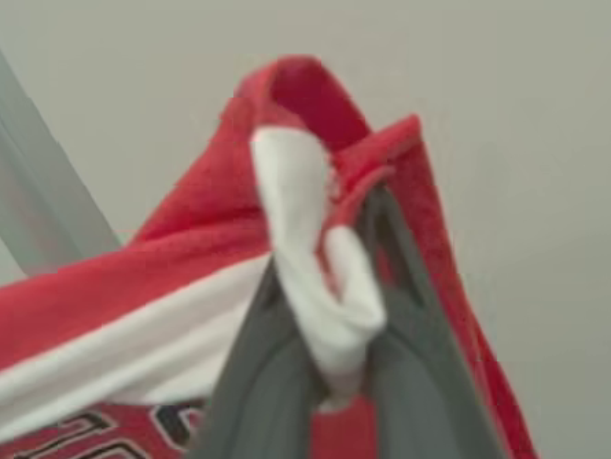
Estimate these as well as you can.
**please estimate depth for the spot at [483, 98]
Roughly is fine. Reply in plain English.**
The distance from the camera to the spot at [483, 98] is 0.37m.

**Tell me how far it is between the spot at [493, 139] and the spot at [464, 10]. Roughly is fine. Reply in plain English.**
The real-world distance between the spot at [493, 139] and the spot at [464, 10] is approximately 0.07m.

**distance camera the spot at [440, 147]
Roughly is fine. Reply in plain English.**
The depth of the spot at [440, 147] is 0.38m.

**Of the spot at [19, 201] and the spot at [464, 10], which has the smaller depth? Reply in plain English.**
Between the spot at [19, 201] and the spot at [464, 10], the one more in the foreground is the spot at [464, 10].

